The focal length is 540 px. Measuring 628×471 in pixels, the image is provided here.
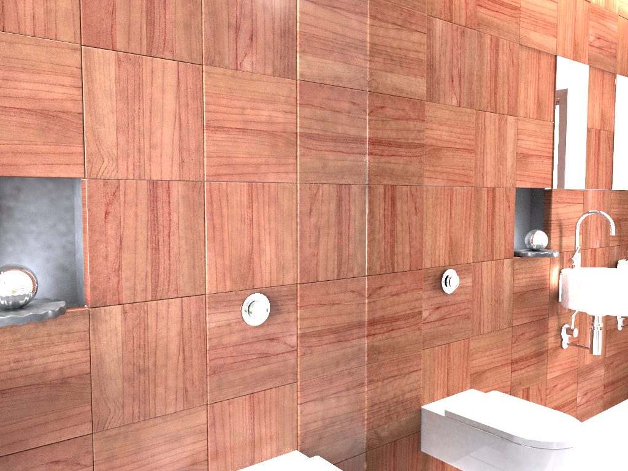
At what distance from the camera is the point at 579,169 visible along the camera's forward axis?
1299 mm

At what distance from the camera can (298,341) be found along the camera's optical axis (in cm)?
173

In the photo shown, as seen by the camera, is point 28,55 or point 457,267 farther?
point 457,267

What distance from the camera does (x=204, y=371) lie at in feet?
5.07

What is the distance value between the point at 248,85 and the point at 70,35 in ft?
1.59

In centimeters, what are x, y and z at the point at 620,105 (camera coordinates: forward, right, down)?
(122, 69, -29)

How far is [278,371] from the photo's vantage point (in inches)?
66.8

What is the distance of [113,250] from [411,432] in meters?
1.09

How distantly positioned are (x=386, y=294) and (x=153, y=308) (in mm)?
773

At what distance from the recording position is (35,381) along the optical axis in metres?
1.28

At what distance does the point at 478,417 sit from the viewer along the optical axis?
1557 millimetres

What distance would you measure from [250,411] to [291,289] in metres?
0.39

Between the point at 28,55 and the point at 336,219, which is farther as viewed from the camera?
the point at 336,219

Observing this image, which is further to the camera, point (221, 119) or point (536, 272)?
point (221, 119)

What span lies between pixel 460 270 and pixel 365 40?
84 centimetres

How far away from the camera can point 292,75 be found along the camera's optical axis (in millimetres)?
1670

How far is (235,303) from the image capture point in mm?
1590

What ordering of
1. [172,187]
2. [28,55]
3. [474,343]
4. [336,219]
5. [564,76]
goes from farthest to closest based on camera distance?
[336,219]
[474,343]
[172,187]
[564,76]
[28,55]

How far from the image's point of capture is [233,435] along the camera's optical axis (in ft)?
5.28

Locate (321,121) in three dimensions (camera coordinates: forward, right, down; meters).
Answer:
(1.74, 0.02, -0.37)

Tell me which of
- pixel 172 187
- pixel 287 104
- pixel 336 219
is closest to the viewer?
pixel 172 187

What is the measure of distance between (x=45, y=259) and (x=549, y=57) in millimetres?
1362

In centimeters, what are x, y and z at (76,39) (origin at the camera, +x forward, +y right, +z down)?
(129, -57, -47)
